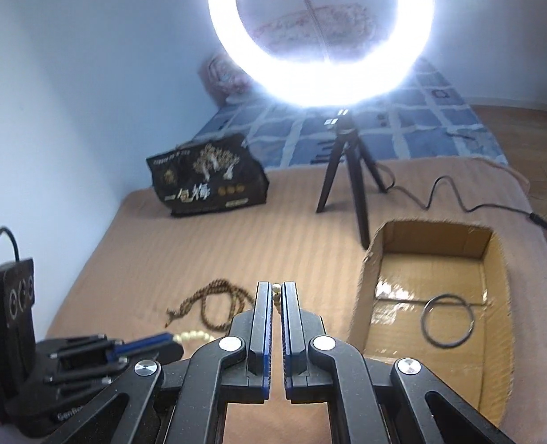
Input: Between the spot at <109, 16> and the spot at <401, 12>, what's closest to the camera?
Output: the spot at <401, 12>
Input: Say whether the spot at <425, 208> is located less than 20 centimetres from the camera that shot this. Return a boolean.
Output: false
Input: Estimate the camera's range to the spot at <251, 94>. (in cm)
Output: 108.8 centimetres
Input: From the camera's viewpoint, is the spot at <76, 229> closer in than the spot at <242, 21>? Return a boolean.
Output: false
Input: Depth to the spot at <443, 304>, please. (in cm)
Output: 28.7 centimetres
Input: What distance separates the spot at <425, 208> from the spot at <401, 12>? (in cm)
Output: 31.6 centimetres
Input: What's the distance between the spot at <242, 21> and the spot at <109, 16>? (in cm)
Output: 71.1 centimetres
